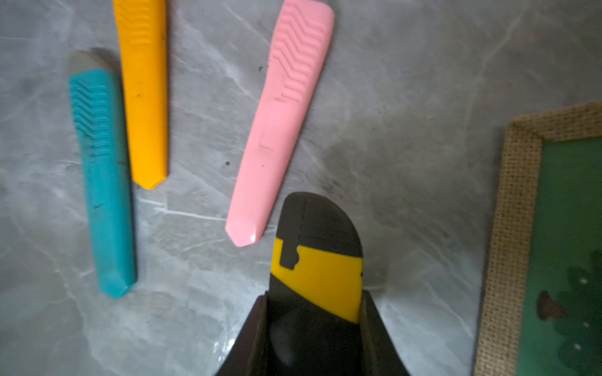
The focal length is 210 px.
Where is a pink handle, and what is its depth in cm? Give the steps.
Pixel: (306, 18)
Endpoints: (254, 117), (299, 129)
Size in the image = √((299 - 254)² + (129 - 117)²) = 47 px
Physical size ≈ 2.8 cm
Depth = focal length · physical size / size in the image = 210 · 2.8 / 47 = 12.5 cm
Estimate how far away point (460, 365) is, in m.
0.12
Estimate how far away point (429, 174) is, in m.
0.12
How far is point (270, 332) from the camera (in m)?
0.08
